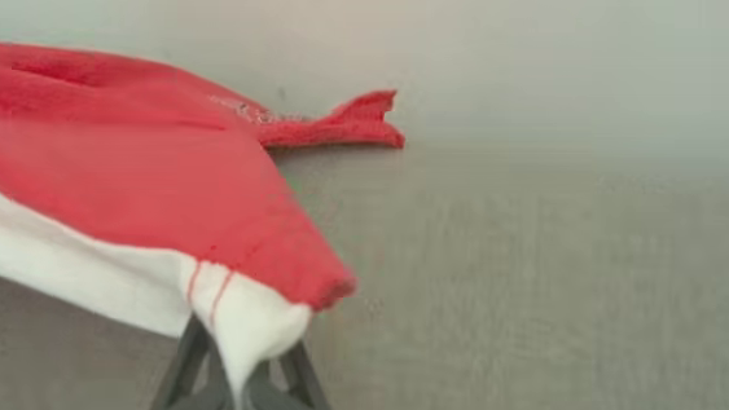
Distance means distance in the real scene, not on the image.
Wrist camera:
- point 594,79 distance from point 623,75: 0.6 in
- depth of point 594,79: 16.9 in
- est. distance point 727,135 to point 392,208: 10.1 in
